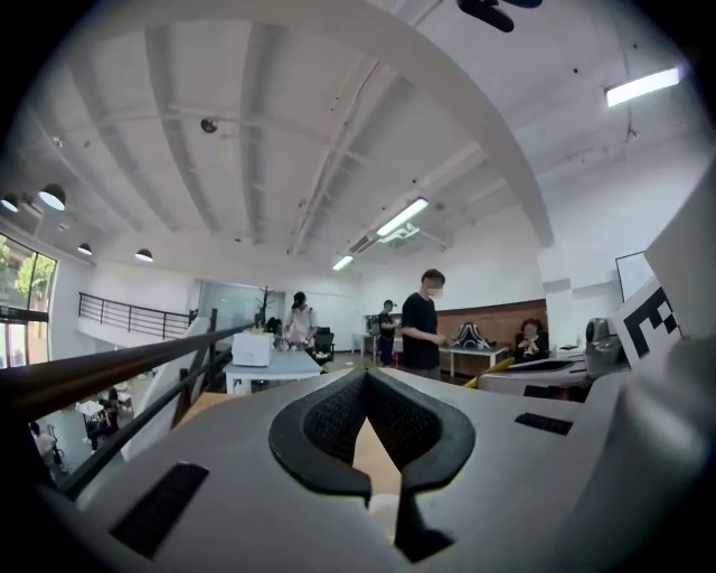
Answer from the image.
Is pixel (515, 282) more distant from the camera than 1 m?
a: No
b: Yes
b
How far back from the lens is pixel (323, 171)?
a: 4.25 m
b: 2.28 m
b
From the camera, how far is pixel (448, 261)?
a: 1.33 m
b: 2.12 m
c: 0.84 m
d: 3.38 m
d
